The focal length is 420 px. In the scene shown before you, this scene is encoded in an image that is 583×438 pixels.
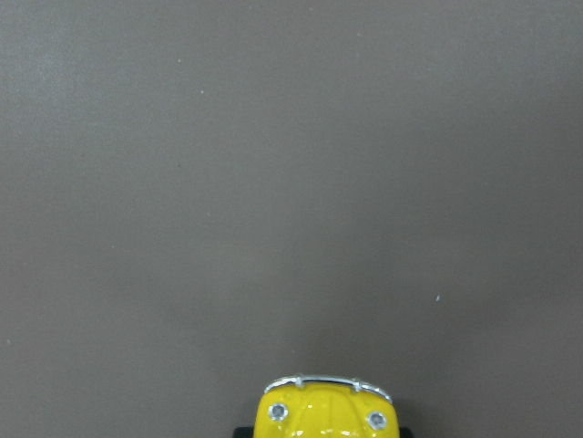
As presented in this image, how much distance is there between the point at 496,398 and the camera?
17.6 centimetres

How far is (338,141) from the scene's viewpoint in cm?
18.4

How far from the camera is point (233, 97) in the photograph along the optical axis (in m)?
0.186

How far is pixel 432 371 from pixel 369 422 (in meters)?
0.056

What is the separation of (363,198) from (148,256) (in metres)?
0.096

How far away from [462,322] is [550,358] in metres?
0.039

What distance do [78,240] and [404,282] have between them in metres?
0.142

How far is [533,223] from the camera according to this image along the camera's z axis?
180mm

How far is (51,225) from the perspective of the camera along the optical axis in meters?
0.185

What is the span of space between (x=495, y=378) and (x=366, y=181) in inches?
3.87

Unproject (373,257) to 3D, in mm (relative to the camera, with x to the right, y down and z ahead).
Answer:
(35, 16, 181)

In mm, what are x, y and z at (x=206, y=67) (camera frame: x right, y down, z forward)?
(-38, -68, 188)

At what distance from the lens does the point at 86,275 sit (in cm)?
18.3

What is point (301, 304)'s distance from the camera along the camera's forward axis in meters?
0.180

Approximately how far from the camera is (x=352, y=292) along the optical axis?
0.180 m

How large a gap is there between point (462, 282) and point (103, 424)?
164 mm

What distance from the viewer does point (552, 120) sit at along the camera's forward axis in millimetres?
183

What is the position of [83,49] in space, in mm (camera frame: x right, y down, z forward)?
(-93, -77, 189)
